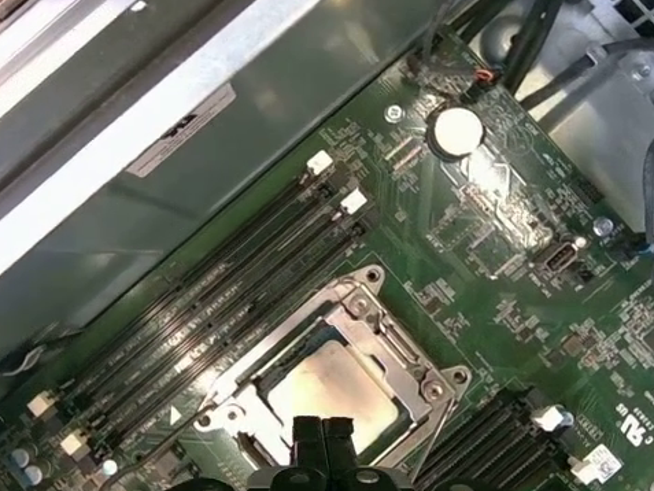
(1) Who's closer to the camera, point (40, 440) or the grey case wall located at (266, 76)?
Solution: the grey case wall located at (266, 76)
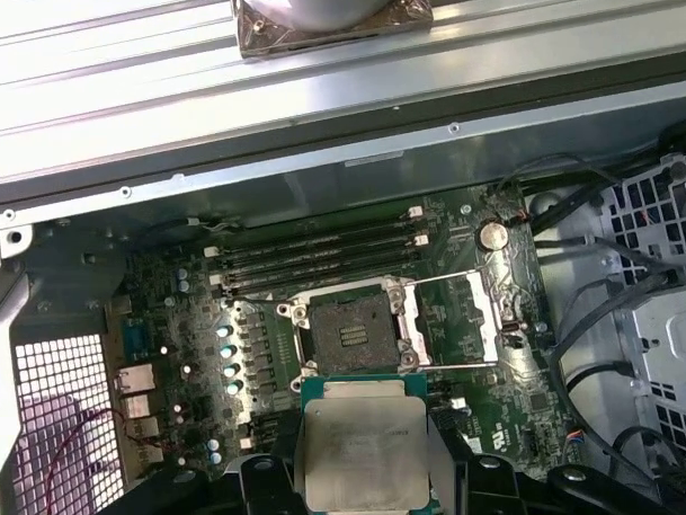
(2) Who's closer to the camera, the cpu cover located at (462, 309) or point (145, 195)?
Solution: point (145, 195)
